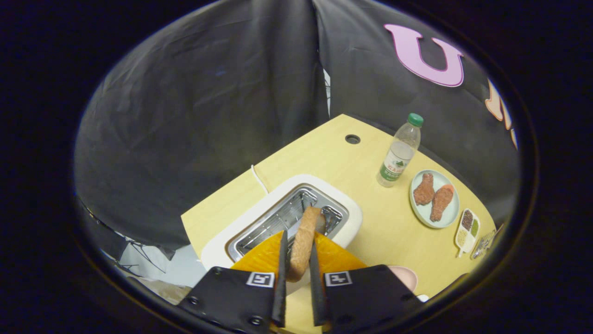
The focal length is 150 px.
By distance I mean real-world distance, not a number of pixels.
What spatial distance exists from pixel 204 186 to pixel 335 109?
74.8 cm

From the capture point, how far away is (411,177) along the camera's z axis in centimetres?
36.6

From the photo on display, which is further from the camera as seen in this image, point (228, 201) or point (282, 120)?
point (282, 120)

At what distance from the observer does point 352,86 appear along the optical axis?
19.83 inches

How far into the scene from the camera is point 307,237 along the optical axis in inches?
4.58

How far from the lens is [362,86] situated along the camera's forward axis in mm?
472

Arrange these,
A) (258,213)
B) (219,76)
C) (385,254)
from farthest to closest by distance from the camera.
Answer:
(219,76), (385,254), (258,213)

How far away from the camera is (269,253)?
0.098 meters

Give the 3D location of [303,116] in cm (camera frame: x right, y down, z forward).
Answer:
(1.4, -30.1, 66.0)

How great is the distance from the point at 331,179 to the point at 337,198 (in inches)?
8.84

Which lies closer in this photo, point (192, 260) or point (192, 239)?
point (192, 239)

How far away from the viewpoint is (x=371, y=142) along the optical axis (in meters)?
0.482

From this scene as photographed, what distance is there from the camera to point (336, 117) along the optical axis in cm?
61.0

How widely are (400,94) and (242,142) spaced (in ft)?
2.162

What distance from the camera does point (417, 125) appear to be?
7.97 inches

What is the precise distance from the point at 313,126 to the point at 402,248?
70.3 cm

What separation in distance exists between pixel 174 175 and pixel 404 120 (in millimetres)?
956

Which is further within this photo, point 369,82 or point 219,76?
point 369,82

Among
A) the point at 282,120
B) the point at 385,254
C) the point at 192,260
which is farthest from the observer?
the point at 192,260

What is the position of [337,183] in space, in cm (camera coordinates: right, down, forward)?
(9.8, 3.0, 38.8)

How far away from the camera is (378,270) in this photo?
60 millimetres

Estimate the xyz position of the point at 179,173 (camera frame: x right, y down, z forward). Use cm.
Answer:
(-50.2, 0.2, 48.5)

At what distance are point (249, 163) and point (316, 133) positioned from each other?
1.127ft
